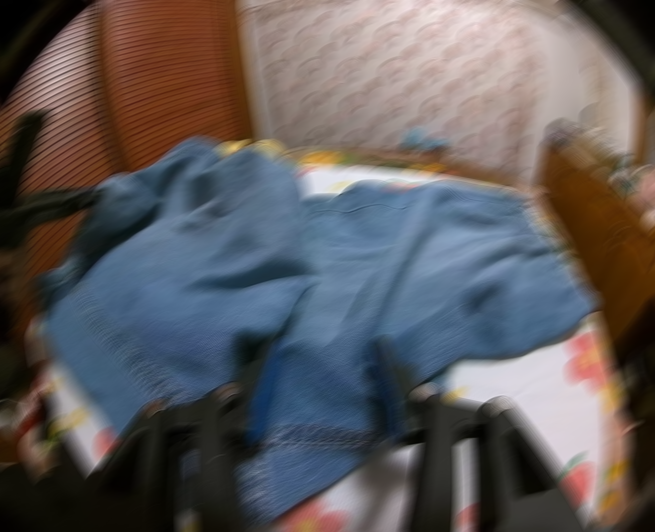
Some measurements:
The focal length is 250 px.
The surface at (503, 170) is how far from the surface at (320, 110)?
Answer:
Approximately 1.42 m
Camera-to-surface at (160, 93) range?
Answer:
Approximately 0.60 m
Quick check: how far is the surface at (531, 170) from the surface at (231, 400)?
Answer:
Approximately 2.13 m
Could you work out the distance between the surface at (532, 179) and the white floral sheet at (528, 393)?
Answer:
Approximately 2.02 m
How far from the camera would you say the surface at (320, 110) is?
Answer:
Approximately 1.64 m
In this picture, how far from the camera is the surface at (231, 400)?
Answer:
Approximately 0.08 m
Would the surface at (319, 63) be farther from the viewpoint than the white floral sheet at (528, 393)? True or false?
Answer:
True
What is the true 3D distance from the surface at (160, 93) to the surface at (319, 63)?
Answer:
Approximately 1.32 m
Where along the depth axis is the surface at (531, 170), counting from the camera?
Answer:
Approximately 1.28 m
